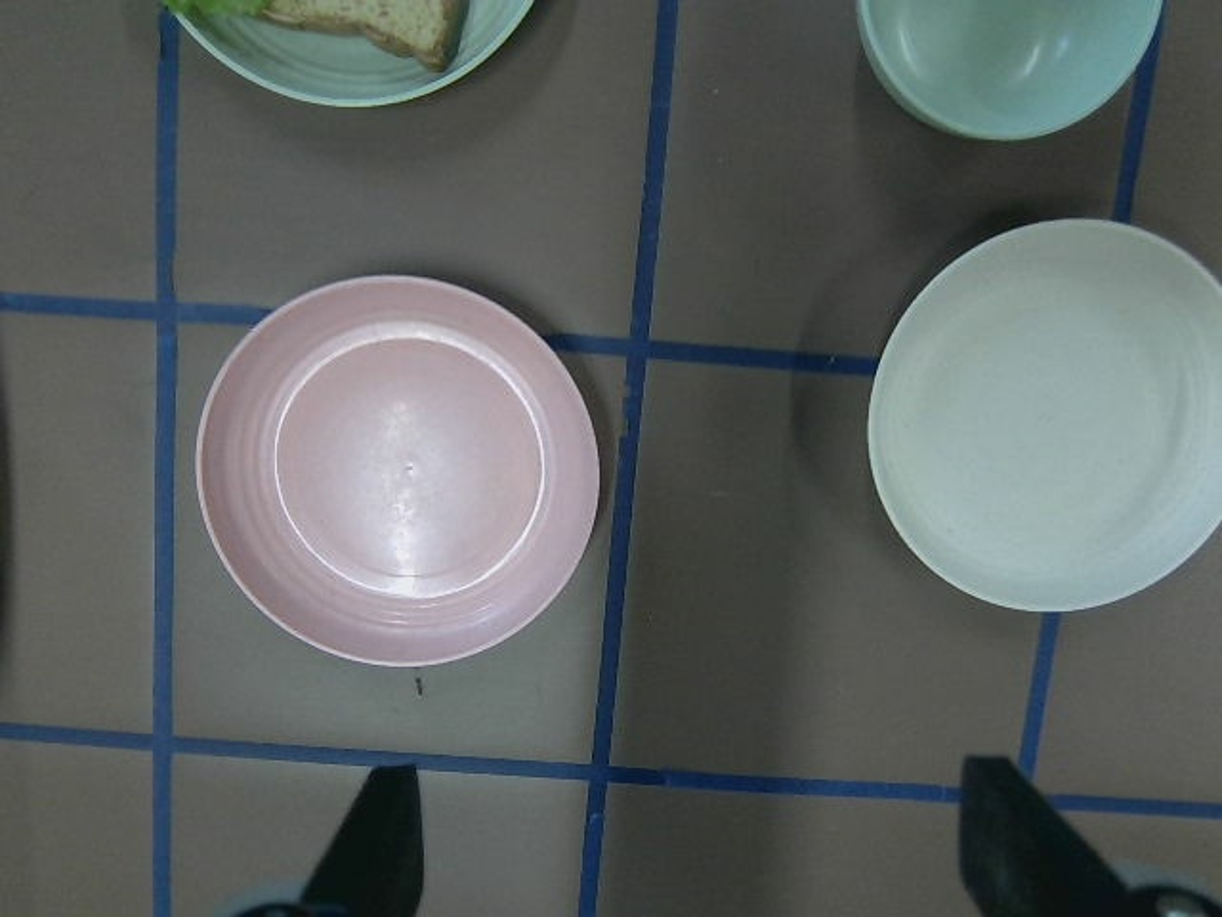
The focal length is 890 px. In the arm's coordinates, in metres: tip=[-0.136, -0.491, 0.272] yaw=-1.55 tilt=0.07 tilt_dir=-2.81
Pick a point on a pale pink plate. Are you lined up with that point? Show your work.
Pale pink plate: pixel (396, 457)
Where the gripper would land: (629, 460)
Gap right in the image ≈ -0.124 m
Gap up in the image ≈ 0.006 m
Image right, in the arm's axes = (cos(yaw), sin(yaw)) = (cos(-1.55), sin(-1.55)) = (0.021, -1.000)
Image up, in the arm's axes = (-sin(yaw), cos(yaw)) = (1.000, 0.021)
Move = gap right × image right + gap up × image up = -0.124 × (0.021, -1.000) + 0.006 × (1.000, 0.021) = (0.003, 0.124) m
New position = tip + move = (-0.136, -0.491) + (0.003, 0.124) = (-0.133, -0.367) m
Distance to move = √(0.003² + 0.124²) = 0.124 m
Lined up (within 0.02 m)? 0.124 ≥ 0.02, so no
